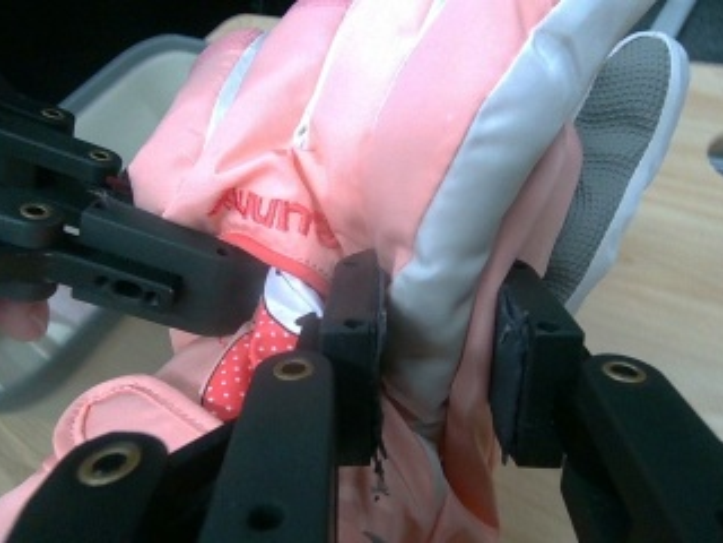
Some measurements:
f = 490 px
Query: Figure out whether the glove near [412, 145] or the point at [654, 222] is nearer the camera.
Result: The glove near [412, 145]
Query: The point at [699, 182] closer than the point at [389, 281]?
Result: No
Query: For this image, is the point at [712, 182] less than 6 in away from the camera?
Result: No
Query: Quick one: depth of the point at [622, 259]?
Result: 10.8 in
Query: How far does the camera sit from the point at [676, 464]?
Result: 2.0 in
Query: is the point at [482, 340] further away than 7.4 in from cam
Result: No
